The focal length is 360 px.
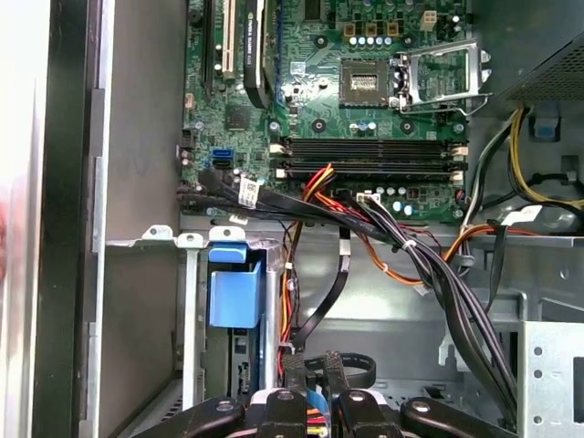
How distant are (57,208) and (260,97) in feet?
0.52

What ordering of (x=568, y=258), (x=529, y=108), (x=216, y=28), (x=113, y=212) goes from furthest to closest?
(x=216, y=28)
(x=529, y=108)
(x=113, y=212)
(x=568, y=258)

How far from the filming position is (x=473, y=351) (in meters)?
0.20

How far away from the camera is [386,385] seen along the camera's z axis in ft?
1.04

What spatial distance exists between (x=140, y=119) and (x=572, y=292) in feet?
0.88

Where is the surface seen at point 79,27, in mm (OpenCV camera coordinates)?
(-95, -88, 162)

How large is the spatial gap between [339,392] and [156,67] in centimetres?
25.2

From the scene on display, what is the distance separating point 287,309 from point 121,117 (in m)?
0.16

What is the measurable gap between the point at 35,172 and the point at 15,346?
0.550 feet

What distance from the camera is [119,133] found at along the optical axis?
21.4cm

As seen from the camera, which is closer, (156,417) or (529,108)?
(156,417)

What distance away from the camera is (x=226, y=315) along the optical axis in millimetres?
171

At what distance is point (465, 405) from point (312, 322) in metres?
0.14

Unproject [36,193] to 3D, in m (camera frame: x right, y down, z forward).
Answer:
(-0.244, -0.028, 0.343)

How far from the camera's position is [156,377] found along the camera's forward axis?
0.28 m

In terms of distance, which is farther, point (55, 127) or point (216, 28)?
point (216, 28)

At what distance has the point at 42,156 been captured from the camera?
6.34 inches

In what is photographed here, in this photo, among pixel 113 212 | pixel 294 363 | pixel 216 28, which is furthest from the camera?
pixel 216 28

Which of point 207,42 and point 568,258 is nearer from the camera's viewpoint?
point 568,258

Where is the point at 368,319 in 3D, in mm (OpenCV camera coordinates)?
(69, 86, 322)

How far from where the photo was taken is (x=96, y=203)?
166 millimetres

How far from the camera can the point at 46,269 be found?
0.16 metres

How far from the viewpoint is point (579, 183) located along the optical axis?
30.2 centimetres
